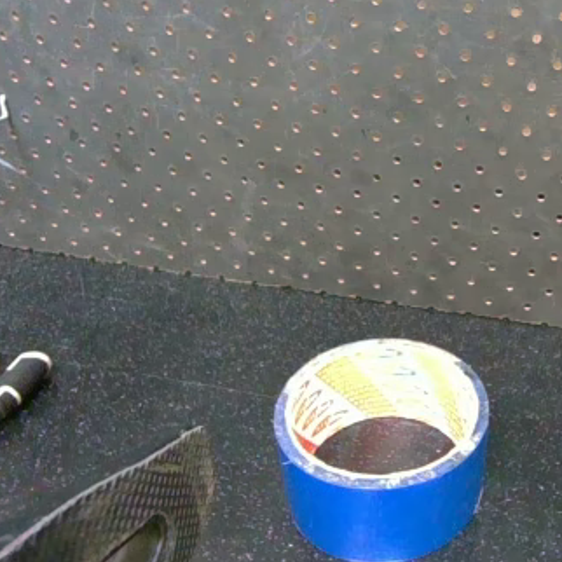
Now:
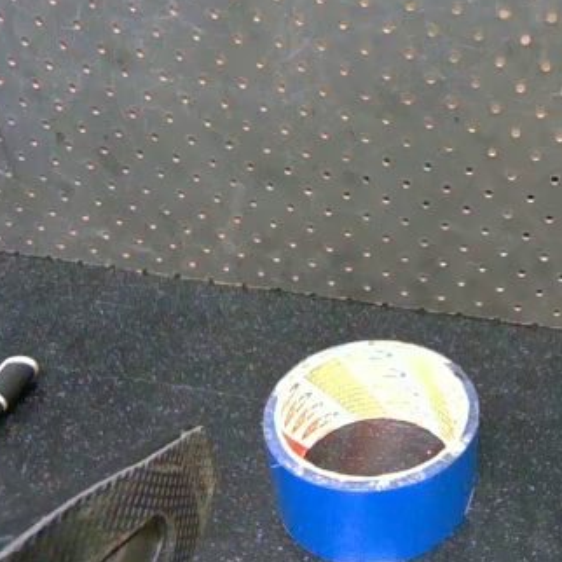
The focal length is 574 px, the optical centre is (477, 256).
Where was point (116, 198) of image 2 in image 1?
[128, 195]
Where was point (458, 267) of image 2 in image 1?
[467, 266]
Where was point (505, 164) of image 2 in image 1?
[515, 164]
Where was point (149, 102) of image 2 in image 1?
[161, 100]
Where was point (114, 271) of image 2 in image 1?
[126, 268]
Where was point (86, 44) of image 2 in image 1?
[100, 42]
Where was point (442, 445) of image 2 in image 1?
[451, 444]
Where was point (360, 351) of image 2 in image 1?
[370, 349]
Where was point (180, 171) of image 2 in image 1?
[192, 169]
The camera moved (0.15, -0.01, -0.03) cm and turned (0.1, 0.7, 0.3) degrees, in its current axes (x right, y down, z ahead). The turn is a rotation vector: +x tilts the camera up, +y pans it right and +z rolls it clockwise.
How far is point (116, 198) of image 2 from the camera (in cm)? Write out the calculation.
Same point in image 1: (128, 195)
Lens distortion: small
With the camera's turn undone = (128, 195) rotated by (-0.1, -0.7, -0.3) degrees = (118, 197)
Shift in x = 118 − 116 = 2 px, too small to triangulate
Estimated depth ≈ 41.3 cm
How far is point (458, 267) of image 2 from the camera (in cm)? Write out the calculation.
Same point in image 1: (467, 266)
Lens distortion: small
With the camera's turn undone = (467, 266) rotated by (-0.1, -0.7, -0.3) degrees = (460, 267)
Shift in x = 460 − 458 = 2 px, too small to triangulate
Estimated depth ≈ 38.9 cm
